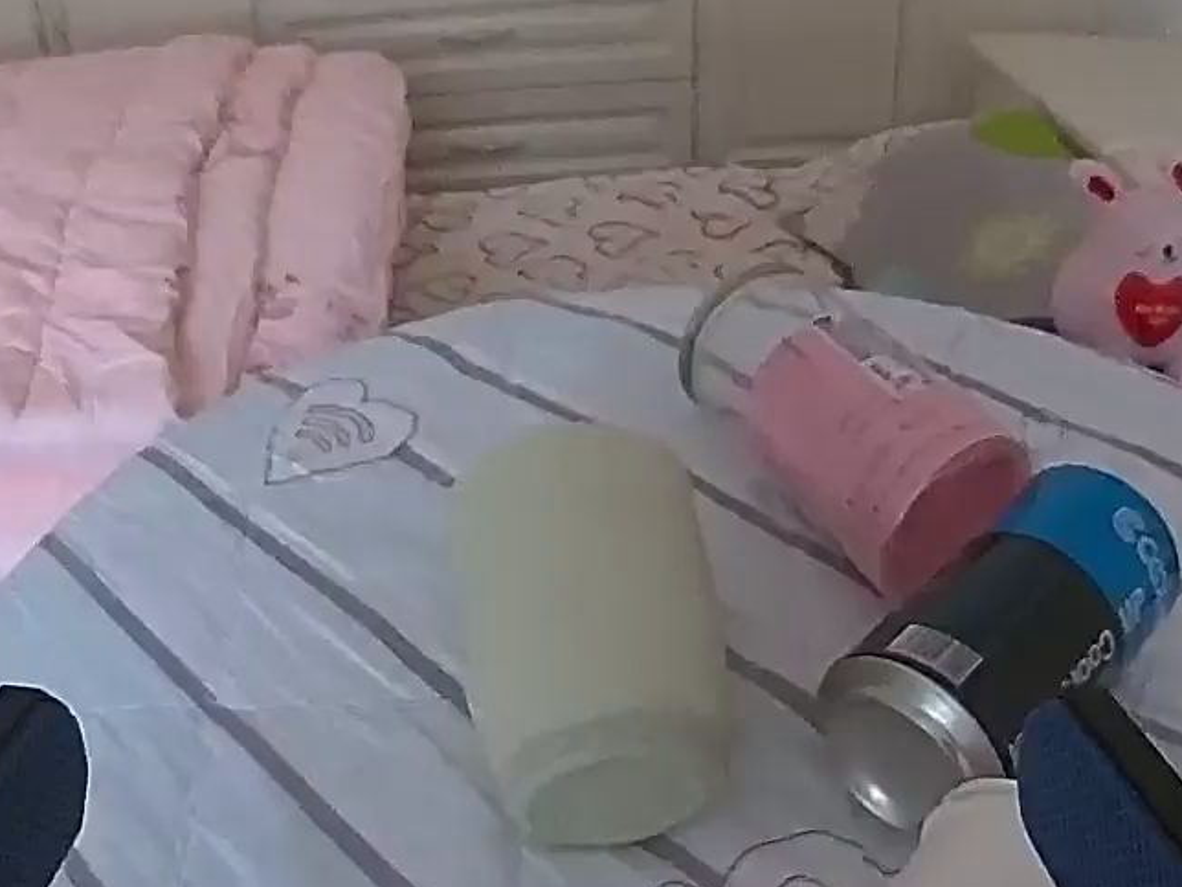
The pale green frosted tumbler near 573,540: how long in millimetres?
119 mm
With the gripper opened to 200 mm, will the pale green frosted tumbler near 573,540 fit between the fingers? (Y/N)
Y
